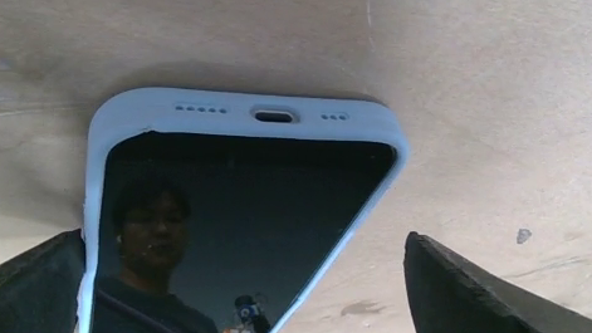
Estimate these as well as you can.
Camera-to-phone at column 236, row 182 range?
~13.0 centimetres

